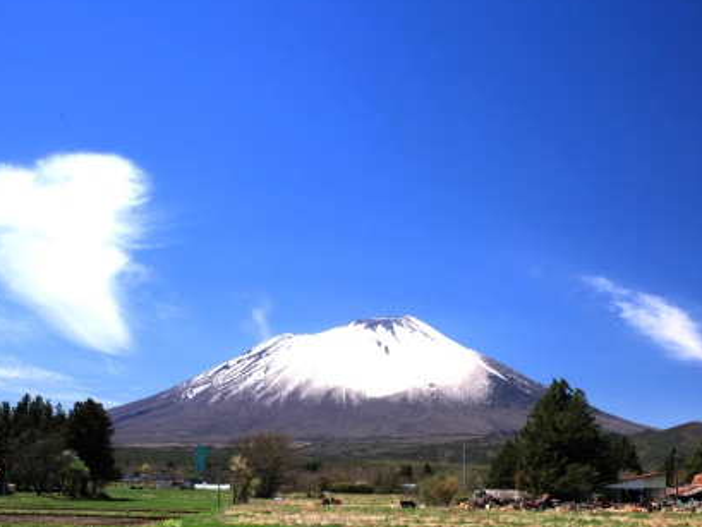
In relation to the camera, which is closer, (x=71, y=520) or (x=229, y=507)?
(x=71, y=520)

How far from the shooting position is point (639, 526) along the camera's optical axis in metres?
42.5

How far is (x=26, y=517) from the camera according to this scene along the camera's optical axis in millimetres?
52811

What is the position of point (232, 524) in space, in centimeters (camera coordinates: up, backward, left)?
(-1462, -4335, 658)

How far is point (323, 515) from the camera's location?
5305 centimetres

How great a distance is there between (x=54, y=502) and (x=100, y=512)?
21146mm

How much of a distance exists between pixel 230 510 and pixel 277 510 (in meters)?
3.64

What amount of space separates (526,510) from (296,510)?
20.1 metres

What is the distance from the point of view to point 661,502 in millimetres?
73525

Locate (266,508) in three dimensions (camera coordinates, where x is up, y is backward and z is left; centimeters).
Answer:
(-2021, -6357, 686)

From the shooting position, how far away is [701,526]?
43.2 meters

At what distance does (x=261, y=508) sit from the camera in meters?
63.3

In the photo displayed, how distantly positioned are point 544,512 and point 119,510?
3497 centimetres

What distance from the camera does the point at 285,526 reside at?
4187cm

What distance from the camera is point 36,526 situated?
43.6 meters

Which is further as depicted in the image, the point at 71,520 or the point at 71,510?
the point at 71,510

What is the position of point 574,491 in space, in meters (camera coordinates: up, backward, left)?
(-23.38, -77.19, -22.81)

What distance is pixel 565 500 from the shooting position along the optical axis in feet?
254

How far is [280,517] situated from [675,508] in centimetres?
3460

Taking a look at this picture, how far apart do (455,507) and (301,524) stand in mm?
32554

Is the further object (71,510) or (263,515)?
(71,510)
